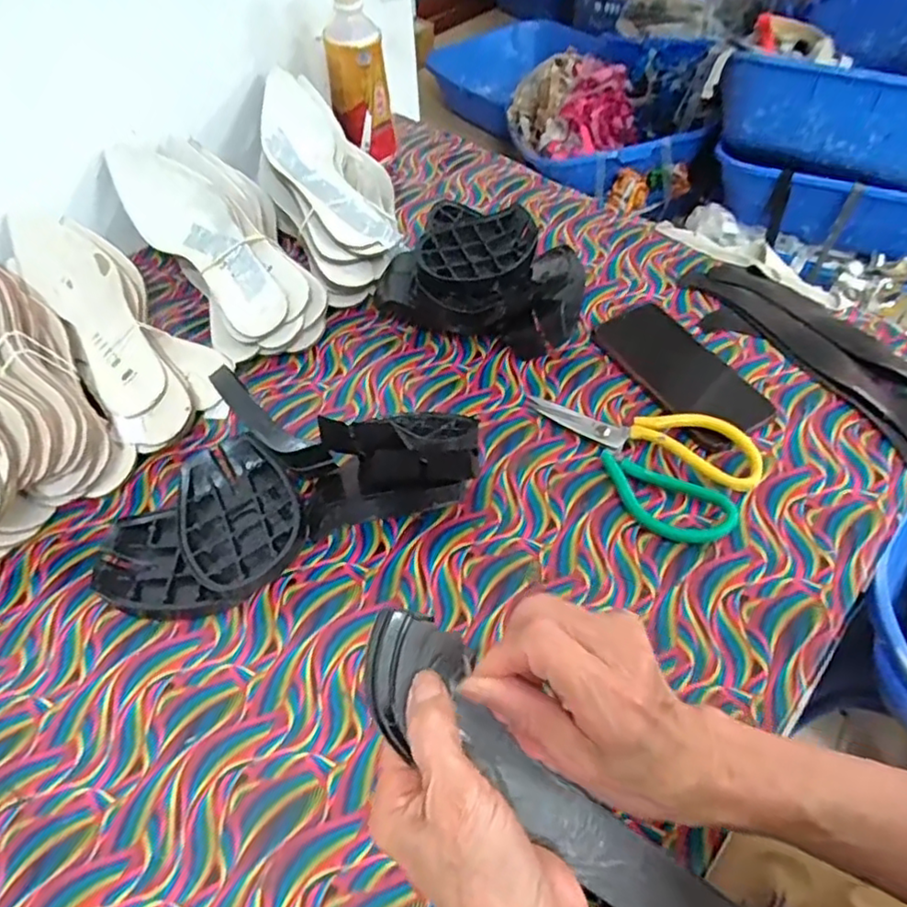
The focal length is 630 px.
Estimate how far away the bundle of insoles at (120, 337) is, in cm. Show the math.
Edge pixels: (14, 212), (170, 442)
Physical size ≈ 24.6 cm
Size in the image = √((170 − 14)² + (442 − 212)²) = 278 px
Distance = focal length × physical size ÷ size in the image = 630 × 24.6 ÷ 278 = 55.7 cm
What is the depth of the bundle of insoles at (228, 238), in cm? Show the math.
Edge pixels: (149, 144), (289, 352)
Physical size ≈ 24.6 cm
Size in the image = √((289 − 149)² + (352 − 144)²) = 251 px
Distance = focal length × physical size ÷ size in the image = 630 × 24.6 ÷ 251 = 61.7 cm
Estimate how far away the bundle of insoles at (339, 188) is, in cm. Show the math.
Edge pixels: (265, 80), (385, 271)
Physical size ≈ 23.8 cm
Size in the image = √((385 − 265)² + (271 − 80)²) = 226 px
Distance = focal length × physical size ÷ size in the image = 630 × 23.8 ÷ 226 = 66.3 cm
